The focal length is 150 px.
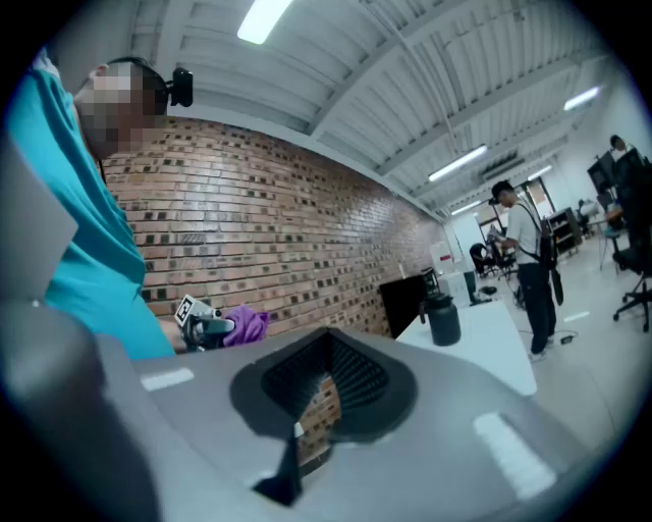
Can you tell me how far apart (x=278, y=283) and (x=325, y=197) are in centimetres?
83.4

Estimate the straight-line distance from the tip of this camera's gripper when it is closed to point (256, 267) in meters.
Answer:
0.732

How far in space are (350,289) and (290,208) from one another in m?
0.712

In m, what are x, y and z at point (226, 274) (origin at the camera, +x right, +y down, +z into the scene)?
(-0.472, 0.089, 0.647)

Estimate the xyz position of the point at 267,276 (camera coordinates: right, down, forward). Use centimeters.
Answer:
(-31.1, 10.9, 77.0)

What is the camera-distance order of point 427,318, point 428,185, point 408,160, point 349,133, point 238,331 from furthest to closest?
point 428,185, point 408,160, point 349,133, point 427,318, point 238,331

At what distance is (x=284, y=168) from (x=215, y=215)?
65.9 cm

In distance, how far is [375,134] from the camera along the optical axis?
173.4cm

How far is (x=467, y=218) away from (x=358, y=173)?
5.487 meters

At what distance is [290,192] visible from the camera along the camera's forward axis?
3.420ft

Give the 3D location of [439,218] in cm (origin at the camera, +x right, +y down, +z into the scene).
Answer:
(411.1, -136.0, 479.1)

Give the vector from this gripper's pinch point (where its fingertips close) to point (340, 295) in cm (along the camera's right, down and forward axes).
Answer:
(10.2, 21.5, 92.3)

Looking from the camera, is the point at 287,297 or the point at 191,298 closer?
the point at 191,298

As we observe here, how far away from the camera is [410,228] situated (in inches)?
93.40

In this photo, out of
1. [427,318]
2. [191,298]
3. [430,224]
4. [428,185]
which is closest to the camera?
[191,298]

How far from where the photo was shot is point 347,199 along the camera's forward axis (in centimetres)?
146.1

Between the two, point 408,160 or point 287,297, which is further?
point 408,160

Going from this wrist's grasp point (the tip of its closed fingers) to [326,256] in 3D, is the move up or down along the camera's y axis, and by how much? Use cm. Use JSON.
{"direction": "up", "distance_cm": 5.0}

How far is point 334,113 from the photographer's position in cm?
121.1

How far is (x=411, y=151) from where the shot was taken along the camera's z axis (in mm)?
1970

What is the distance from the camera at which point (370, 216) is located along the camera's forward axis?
5.344ft

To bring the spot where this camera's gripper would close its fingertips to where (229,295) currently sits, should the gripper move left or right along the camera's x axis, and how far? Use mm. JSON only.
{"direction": "left", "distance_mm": 441}

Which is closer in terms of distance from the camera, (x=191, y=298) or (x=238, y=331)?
(x=238, y=331)

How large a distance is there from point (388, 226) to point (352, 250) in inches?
34.32

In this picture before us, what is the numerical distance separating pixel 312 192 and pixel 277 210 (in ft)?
1.270

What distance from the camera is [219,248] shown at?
0.658 meters

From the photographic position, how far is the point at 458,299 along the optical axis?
4.975 ft
